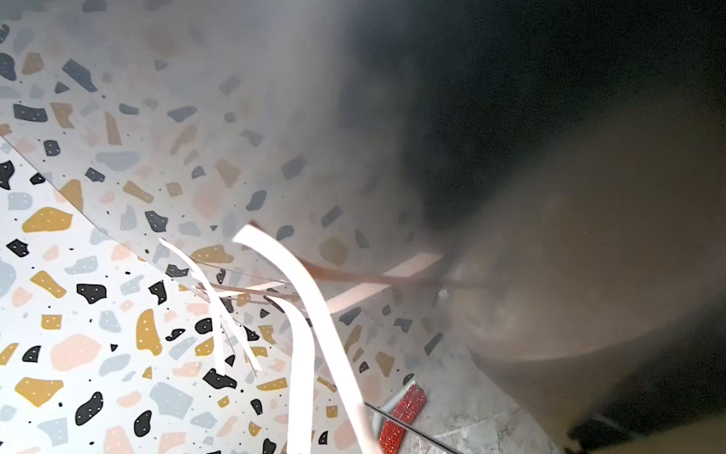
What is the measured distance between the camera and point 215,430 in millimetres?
804

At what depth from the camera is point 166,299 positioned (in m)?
0.82

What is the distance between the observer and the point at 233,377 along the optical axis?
83.3 cm

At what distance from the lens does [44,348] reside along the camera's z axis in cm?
74.8

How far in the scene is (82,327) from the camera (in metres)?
0.77

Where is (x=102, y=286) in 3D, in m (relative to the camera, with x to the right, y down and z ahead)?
(-0.436, 0.096, 0.793)

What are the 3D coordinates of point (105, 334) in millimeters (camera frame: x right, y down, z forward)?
(-426, 171, 779)

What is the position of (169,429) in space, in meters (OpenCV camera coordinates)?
(-0.329, 0.331, 0.780)

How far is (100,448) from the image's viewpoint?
742mm

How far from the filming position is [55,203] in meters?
0.79

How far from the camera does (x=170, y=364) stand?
0.80 metres

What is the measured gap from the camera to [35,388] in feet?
2.41
